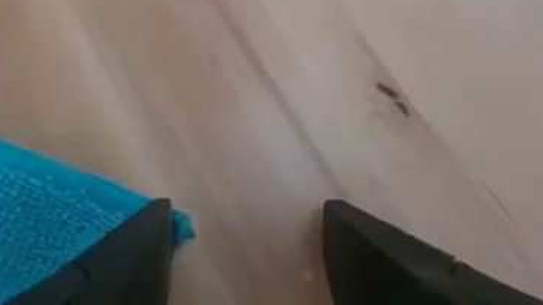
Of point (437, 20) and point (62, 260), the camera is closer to point (62, 260).
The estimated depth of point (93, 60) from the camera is ten centimetres.
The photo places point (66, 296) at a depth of six centimetres.
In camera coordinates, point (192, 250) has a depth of ten centimetres.
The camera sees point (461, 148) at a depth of eleven centimetres.
